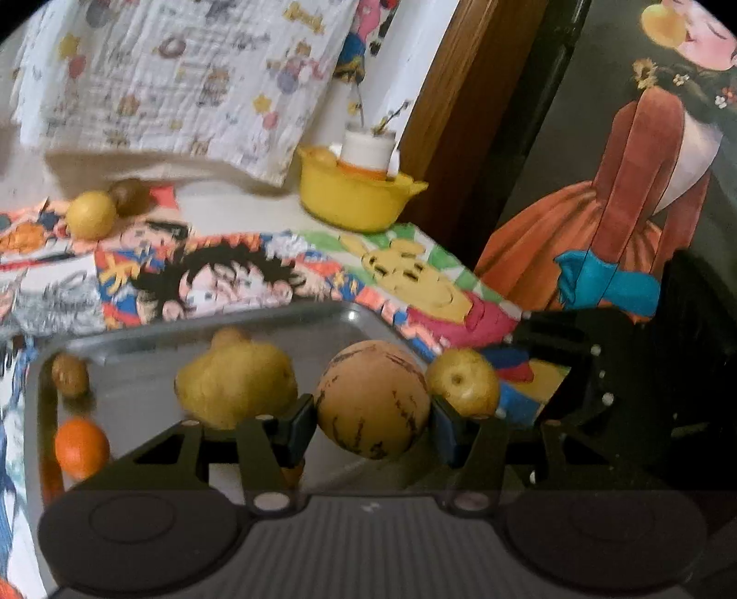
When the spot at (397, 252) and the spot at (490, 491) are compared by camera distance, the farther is the spot at (397, 252).
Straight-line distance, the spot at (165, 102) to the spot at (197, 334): 32.7 centimeters.
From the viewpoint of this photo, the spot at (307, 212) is 54.0 centimeters away.
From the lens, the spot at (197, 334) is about 23.6 centimeters away.
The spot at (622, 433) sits 13.6 centimeters from the camera.
